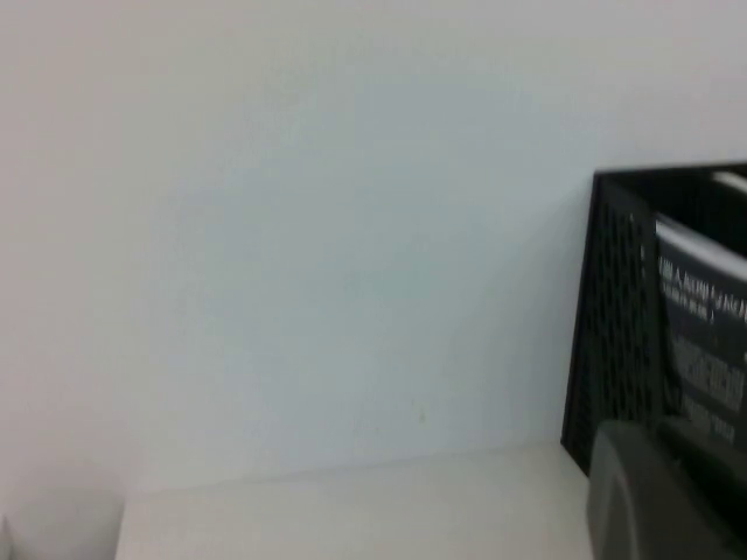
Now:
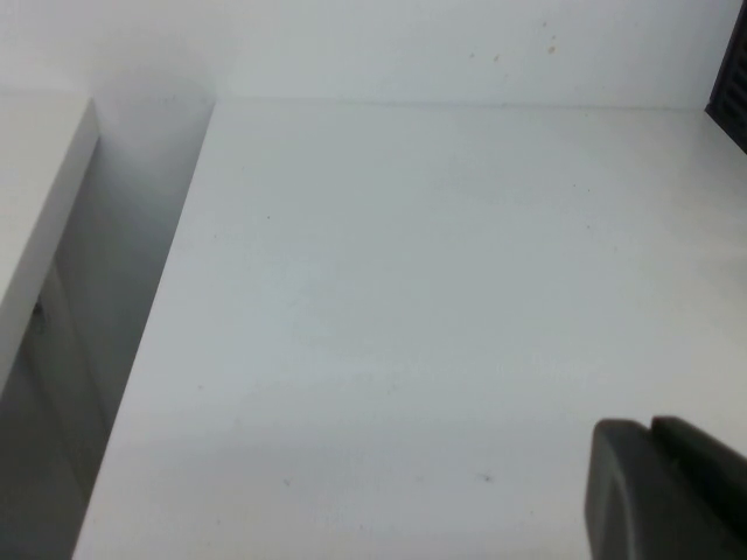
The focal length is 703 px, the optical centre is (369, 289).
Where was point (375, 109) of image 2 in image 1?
[276, 488]
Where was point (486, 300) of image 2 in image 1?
out of view
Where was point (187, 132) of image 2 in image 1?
[99, 530]
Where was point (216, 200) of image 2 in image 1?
out of view
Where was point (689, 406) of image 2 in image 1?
out of view
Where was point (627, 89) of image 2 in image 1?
[492, 433]
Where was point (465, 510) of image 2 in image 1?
out of view
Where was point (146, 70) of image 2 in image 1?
[58, 487]
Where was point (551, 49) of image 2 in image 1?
[422, 414]
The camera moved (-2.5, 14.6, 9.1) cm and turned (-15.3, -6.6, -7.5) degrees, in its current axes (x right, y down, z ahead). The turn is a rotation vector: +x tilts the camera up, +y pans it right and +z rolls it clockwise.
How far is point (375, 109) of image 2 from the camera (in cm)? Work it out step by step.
Same point in image 1: (276, 488)
Lens distortion: small
Without the rotation = (276, 488) rotated by (15.3, 6.6, 7.5) degrees = (348, 287)
Parallax in y = 287 - 109 = 178 px
Pixels from centre = 287 - 289 = -2 px
Depth = (focal length * move down - pixels from centre * move ahead) / parallax = (703 * 14.6 - (-2) * 9.1) / 178 = (10263.8 - (-18.2)) / 178 = 10282 / 178 = 57.8 cm
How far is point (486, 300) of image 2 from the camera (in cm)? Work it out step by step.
Same point in image 1: out of view, so can't triangulate
Estimated depth ≈ 39.1 cm
